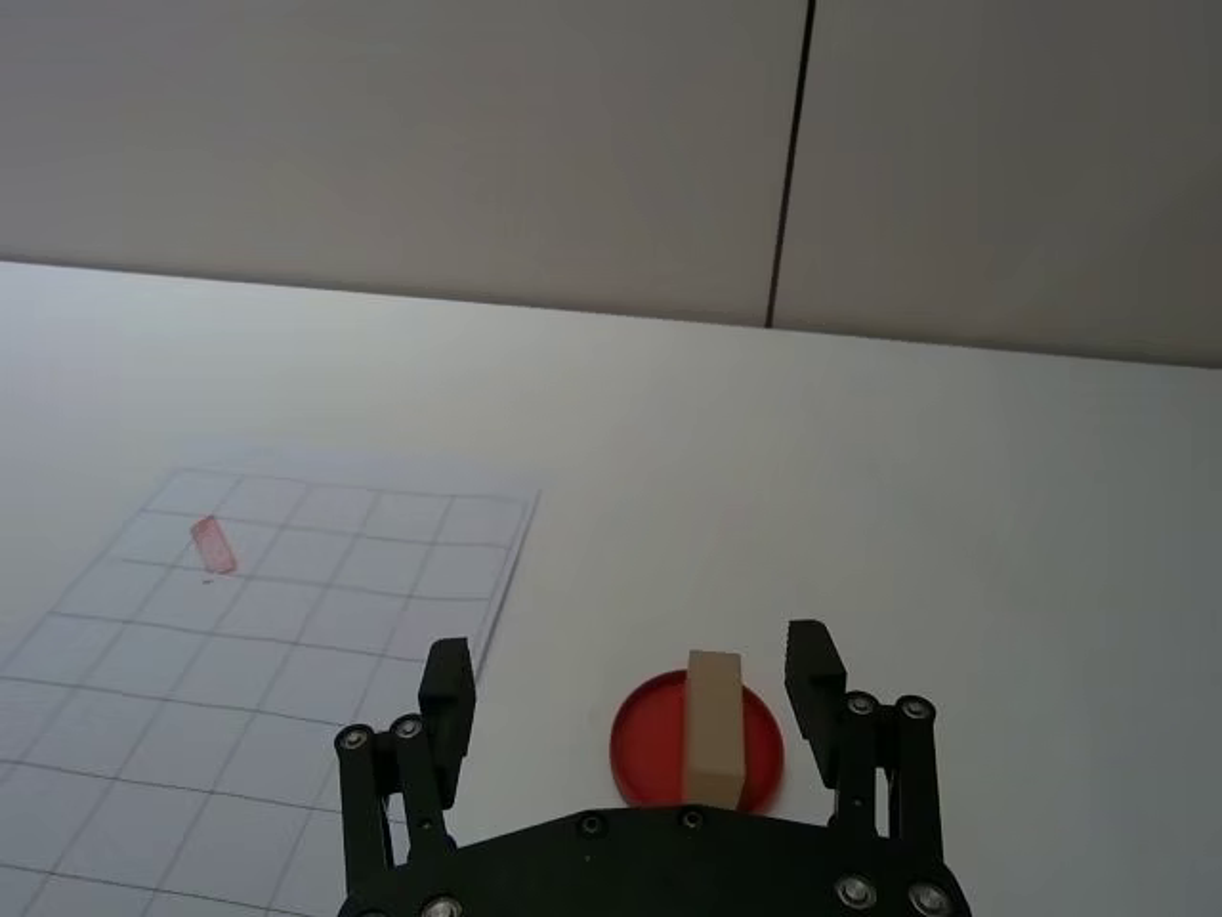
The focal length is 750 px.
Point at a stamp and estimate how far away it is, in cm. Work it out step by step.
Position in the image: (711, 726)
Edges: (684, 729), (743, 729)
Size in the image = 743 - 684 = 59 px
Physical size ~ 1.9 cm
Depth = focal length * physical size / size in the image = 750 * 1.9 / 59 = 24.2 cm
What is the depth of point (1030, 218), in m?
0.432
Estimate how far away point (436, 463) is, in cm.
40.9
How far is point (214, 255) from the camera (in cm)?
56.0
